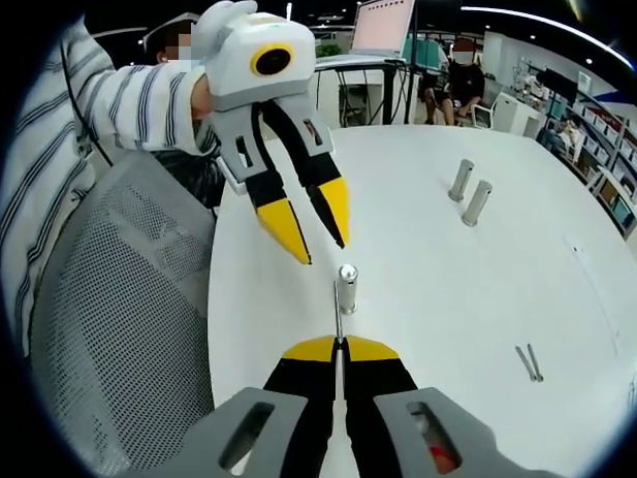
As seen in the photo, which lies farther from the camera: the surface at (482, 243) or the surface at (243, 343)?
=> surface at (482, 243)
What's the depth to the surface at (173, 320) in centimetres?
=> 19
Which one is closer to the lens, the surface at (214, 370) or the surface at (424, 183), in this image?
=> surface at (214, 370)
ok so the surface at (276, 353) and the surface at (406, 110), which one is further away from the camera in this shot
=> surface at (406, 110)
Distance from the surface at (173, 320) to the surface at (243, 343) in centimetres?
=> 9
